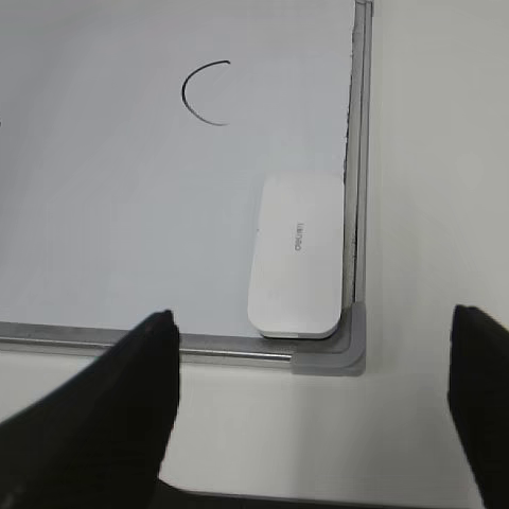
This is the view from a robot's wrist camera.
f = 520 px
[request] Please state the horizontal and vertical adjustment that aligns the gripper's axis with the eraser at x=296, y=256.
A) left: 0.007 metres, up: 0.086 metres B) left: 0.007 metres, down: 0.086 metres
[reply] B)
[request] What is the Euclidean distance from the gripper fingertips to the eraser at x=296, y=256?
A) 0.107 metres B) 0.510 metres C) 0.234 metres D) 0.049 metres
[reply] C)
